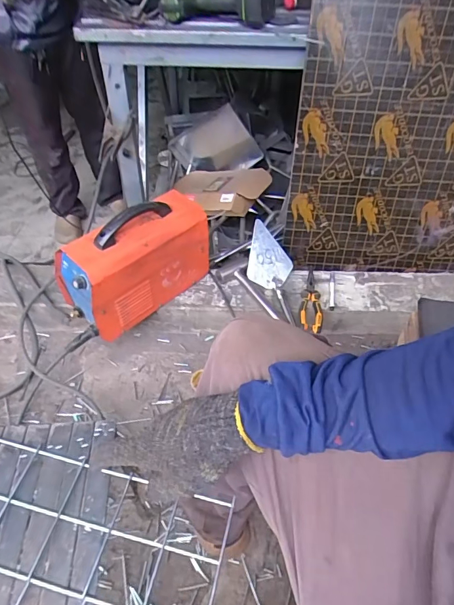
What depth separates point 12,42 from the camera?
117.6cm

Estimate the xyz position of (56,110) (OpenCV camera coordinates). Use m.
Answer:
(-0.578, -0.651, 1.374)

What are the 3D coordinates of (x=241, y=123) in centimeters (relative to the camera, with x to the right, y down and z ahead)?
(5.4, -68.4, 154.5)

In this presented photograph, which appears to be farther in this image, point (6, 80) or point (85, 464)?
point (6, 80)

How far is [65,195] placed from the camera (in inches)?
63.66

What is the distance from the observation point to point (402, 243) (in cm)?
113.2

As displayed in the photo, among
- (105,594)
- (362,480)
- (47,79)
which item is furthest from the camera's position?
(47,79)

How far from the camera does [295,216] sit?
3.583 feet

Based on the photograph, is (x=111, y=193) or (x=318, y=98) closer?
(x=318, y=98)

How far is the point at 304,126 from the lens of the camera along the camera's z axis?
3.147ft

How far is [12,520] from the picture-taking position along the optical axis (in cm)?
40.4

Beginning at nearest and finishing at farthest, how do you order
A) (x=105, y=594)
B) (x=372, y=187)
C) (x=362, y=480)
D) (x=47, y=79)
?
(x=362, y=480) → (x=105, y=594) → (x=372, y=187) → (x=47, y=79)

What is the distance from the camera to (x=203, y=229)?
3.057 feet

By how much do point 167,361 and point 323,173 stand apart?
0.613 metres

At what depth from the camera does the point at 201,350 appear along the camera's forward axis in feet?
3.363

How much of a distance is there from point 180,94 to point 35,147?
80.4 centimetres

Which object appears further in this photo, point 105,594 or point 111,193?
point 111,193

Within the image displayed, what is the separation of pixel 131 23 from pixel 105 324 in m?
0.632

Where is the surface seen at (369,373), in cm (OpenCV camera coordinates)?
(12.2, 6.0, 34.5)

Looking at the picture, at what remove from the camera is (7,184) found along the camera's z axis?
1962mm

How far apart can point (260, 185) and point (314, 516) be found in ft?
4.670

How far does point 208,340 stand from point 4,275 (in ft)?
1.792

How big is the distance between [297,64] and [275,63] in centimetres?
5.5
